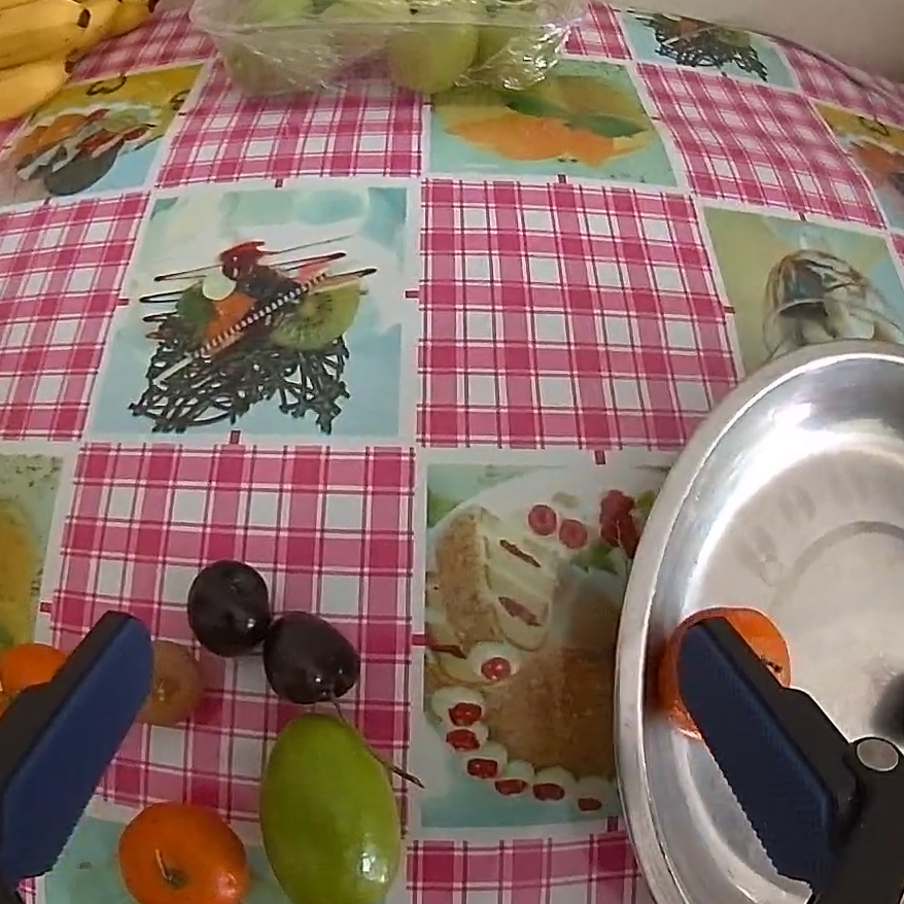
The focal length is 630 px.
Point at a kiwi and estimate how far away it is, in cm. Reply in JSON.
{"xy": [321, 317], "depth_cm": 23.4}
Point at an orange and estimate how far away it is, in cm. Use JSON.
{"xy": [183, 866], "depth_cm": 13.0}
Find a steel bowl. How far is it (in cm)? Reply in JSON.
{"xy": [859, 494], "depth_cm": 19.7}
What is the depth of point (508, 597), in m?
0.189
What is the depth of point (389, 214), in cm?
25.3
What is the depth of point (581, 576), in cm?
19.1
